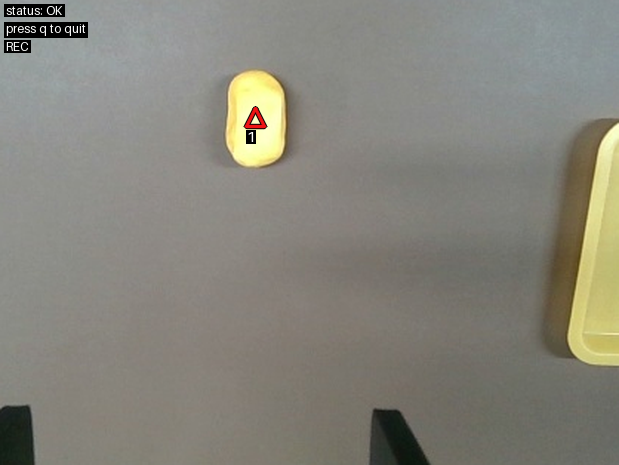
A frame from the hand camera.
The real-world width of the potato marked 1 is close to 56 mm.
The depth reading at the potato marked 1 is 537 mm.
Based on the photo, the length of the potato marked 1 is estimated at 92 mm.
